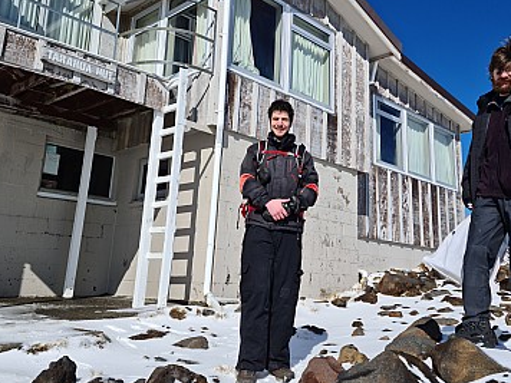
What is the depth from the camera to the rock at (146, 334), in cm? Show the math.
Edges: (128, 337), (169, 332)
True size parallel to the image plane ≈ 34.4 cm
Size in pixels = √((169 − 128)² + (337 − 332)²) = 41 px
Focal length ≈ 530 px
Distance = focal length × true size / size in pixels = 530 × 34.4 / 41 = 444.7 cm
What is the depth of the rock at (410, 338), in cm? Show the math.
Edges: (395, 352), (432, 318)
True size parallel to the image plane ≈ 35.0 cm
Size in pixels = √((432 − 395)² + (352 − 318)²) = 50 px
Distance = focal length × true size / size in pixels = 530 × 35.0 / 50 = 371.0 cm
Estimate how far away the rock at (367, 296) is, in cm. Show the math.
Edges: (354, 298), (377, 298)
True size parallel to the image plane ≈ 31.5 cm
Size in pixels = 377 − 354 = 23 px
Distance = focal length × true size / size in pixels = 530 × 31.5 / 23 = 725.9 cm
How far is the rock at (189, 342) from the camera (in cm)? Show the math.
Edges: (173, 344), (208, 345)
True size parallel to the image plane ≈ 28.4 cm
Size in pixels = √((208 − 173)² + (345 − 344)²) = 35 px
Distance = focal length × true size / size in pixels = 530 × 28.4 / 35 = 430.1 cm
